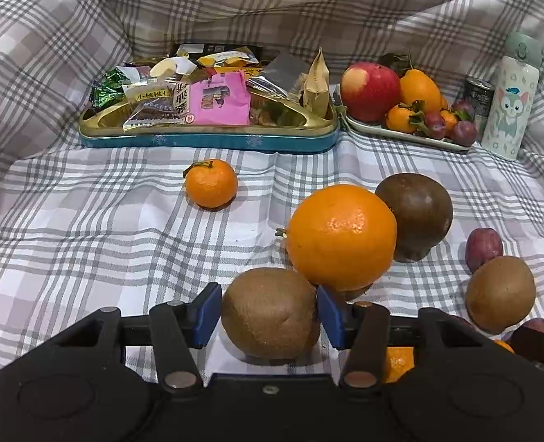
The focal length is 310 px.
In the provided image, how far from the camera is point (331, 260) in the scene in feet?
0.583

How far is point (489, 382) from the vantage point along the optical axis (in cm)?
4.9

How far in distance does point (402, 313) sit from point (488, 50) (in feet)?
1.408

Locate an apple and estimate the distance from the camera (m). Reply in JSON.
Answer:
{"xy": [370, 91], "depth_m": 0.323}

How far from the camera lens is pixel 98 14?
0.317 metres

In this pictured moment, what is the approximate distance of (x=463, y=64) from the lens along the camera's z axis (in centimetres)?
36.4

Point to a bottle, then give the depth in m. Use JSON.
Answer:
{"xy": [511, 103], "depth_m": 0.307}

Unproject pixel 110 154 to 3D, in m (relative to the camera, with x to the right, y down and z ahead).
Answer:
(-0.173, -0.071, 0.289)

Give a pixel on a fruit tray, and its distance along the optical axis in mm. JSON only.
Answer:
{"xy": [408, 137], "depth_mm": 338}

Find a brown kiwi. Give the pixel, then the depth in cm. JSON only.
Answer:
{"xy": [270, 314], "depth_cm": 13.8}

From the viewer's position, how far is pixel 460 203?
0.916ft

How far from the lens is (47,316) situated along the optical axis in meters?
0.171

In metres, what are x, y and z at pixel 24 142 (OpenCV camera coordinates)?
(-0.275, -0.087, 0.249)

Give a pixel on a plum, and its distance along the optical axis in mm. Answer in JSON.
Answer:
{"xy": [484, 247], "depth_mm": 206}

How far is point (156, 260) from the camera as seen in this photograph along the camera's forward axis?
20.5 cm

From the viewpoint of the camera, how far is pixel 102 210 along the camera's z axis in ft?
0.793

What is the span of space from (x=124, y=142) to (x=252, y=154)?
0.139m

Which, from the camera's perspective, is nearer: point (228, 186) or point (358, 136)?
point (228, 186)

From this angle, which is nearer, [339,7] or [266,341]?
[266,341]

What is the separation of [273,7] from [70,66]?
0.912 feet

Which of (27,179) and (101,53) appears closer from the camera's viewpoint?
(27,179)

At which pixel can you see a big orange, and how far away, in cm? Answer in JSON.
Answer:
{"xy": [341, 236], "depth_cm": 17.4}

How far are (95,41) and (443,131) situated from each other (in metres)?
0.492
